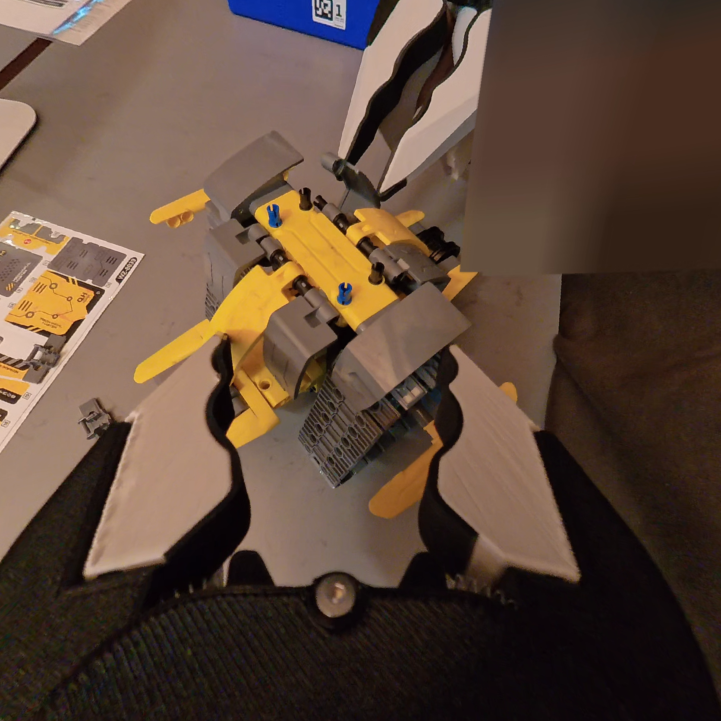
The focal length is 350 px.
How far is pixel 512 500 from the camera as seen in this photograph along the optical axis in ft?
0.23

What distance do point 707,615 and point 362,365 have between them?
0.22 m

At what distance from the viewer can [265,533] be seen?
0.21m

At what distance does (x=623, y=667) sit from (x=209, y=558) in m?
0.07

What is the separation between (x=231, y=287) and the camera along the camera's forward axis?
0.15m

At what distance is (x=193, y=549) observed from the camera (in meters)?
0.06

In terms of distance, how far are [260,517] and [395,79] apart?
25.6 centimetres

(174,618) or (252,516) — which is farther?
(252,516)

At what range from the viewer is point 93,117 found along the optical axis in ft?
1.13

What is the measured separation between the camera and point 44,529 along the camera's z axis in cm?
5.7

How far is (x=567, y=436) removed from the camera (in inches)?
9.44

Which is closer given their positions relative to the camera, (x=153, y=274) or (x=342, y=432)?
(x=342, y=432)

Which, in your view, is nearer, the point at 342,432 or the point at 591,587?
the point at 591,587

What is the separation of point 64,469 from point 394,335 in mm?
233

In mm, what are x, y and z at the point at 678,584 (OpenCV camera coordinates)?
(170, 122, 193)

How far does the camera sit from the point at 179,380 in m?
0.10

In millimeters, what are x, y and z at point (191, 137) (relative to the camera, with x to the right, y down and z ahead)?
(-170, -219, 345)

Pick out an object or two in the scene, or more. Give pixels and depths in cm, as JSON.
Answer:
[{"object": "sticker sheet", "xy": [17, 333], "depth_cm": 24.5}, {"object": "grey table", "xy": [129, 140], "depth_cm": 33.6}]
